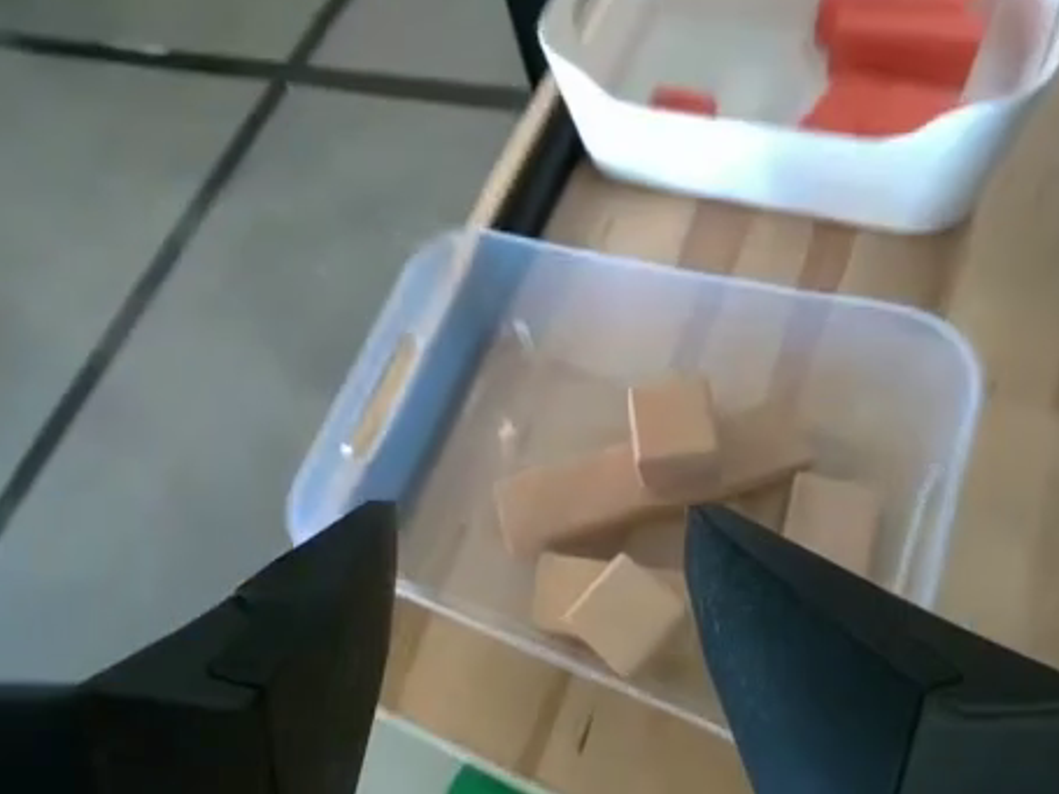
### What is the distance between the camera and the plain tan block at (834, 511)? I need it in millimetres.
268 millimetres

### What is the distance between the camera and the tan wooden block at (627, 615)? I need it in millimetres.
250 millimetres

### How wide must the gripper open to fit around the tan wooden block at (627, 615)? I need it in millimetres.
30 millimetres

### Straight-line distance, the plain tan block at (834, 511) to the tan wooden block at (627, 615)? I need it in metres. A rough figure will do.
0.09 metres

